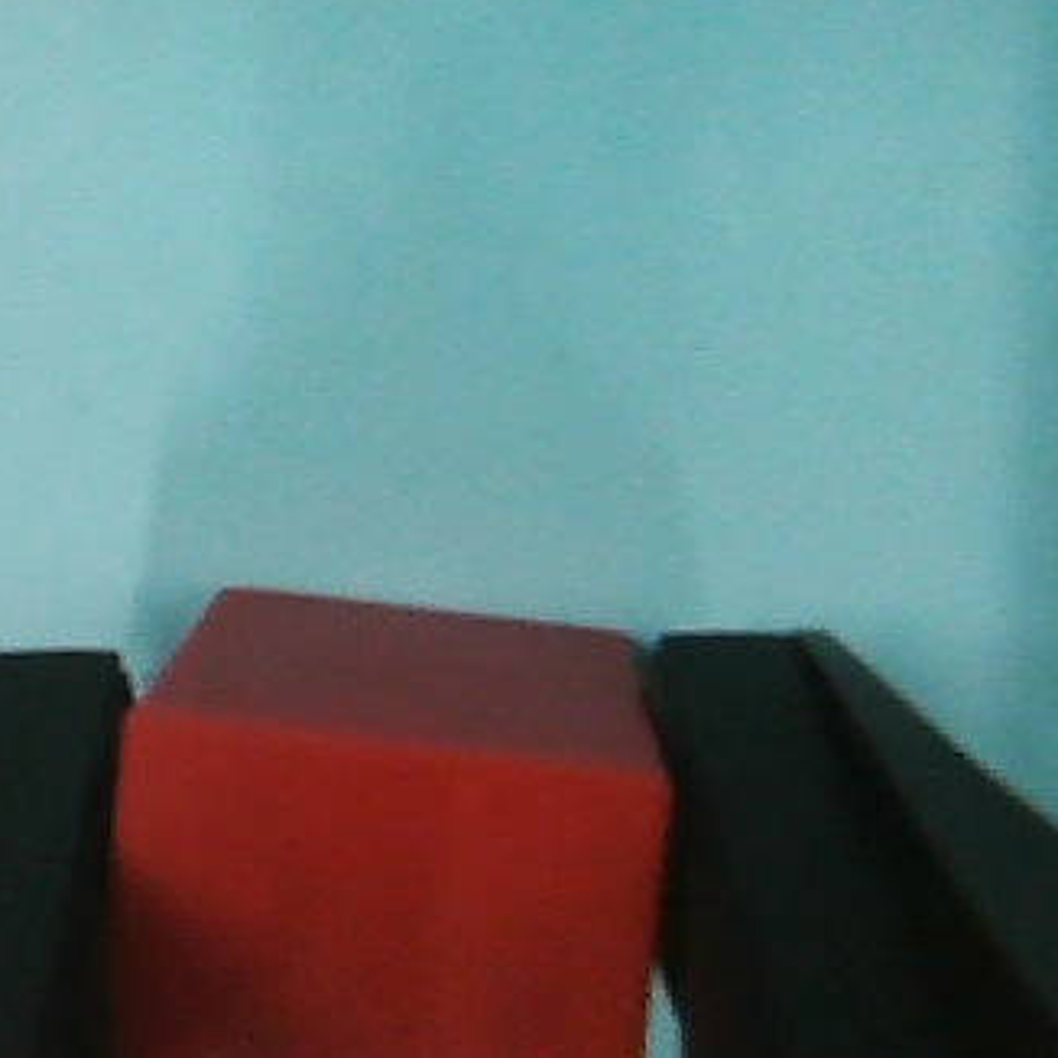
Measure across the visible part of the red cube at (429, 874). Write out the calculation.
True span ≈ 3.3 cm
Edge pixels: (116, 868), (661, 880)
Span in pixels = sqrt((661 - 116)^2 + (880 - 868)^2) = 545 px
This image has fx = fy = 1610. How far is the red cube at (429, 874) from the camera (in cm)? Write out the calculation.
Distance from the camera = focal length * true span / span in pixels = 1610 * 3.3 / 545 = 9.7 cm
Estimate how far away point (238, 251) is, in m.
0.149
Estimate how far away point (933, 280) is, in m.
0.143
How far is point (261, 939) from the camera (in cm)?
9.8
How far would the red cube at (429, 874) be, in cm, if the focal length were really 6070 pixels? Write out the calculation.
Distance from the camera = focal length * true span / span in pixels = 6070 * 3.3 / 545 = 36.8 cm
